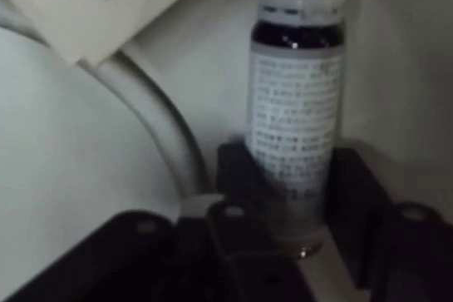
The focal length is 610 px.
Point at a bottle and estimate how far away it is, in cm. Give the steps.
Position in the image: (297, 33)
Edges: (248, 106), (339, 112)
Span in pixels = √((339 - 248)² + (112 - 106)²) = 91 px
Real span ≈ 2.3 cm
Depth = focal length · real span / span in pixels = 610 · 2.3 / 91 = 15.4 cm
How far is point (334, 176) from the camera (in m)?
0.160
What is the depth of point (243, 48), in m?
0.168
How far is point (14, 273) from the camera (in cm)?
18.9
